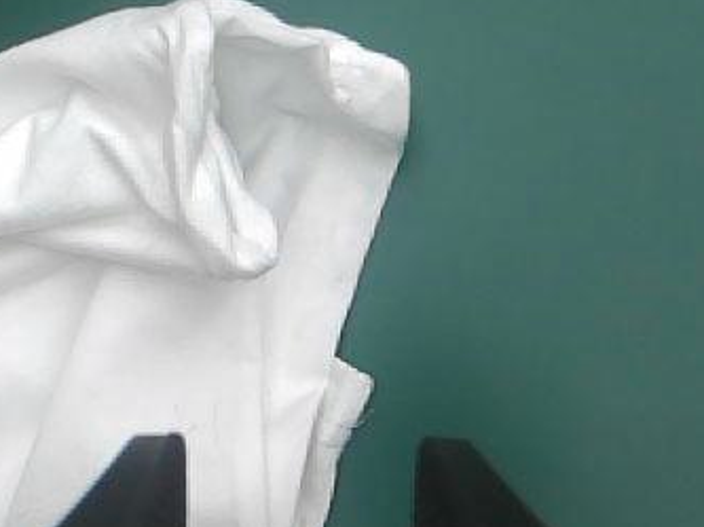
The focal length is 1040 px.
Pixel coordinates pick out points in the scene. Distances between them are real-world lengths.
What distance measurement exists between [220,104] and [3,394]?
0.380ft

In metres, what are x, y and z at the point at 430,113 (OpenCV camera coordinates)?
(0.024, -0.047, 0.328)

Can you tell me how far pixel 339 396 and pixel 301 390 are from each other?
0.48 inches

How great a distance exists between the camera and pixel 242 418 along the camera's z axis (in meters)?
0.314

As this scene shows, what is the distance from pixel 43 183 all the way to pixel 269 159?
0.236 ft

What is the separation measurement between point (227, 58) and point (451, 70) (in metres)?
0.075

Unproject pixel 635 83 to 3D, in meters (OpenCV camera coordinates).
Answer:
(0.086, -0.055, 0.324)

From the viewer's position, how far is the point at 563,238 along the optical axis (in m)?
0.321

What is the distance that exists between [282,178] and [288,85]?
32mm

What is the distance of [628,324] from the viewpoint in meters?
0.317

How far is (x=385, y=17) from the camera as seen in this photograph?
1.090 feet

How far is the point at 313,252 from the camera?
324mm

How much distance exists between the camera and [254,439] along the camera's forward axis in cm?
31.2

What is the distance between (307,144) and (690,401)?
136 millimetres

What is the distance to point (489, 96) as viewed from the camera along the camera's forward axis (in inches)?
12.89

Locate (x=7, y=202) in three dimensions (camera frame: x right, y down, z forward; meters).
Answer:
(-0.097, -0.017, 0.289)

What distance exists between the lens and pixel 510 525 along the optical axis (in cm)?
9.9

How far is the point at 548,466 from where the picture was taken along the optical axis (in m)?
0.315
